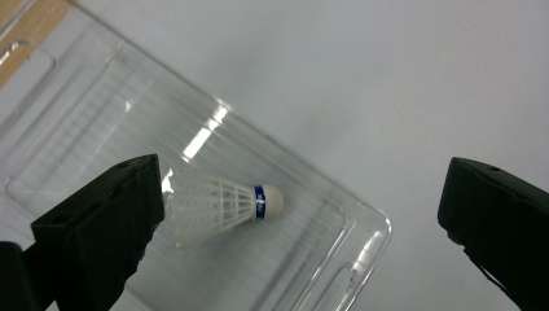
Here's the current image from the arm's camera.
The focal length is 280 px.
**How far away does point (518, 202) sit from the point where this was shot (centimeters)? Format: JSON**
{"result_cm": 6.4}

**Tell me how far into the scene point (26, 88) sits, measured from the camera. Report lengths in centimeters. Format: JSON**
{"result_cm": 24.1}

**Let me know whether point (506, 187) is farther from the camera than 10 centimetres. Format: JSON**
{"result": false}

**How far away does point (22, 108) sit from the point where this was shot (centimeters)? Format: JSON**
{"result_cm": 23.9}

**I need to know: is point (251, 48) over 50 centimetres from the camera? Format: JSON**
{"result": false}

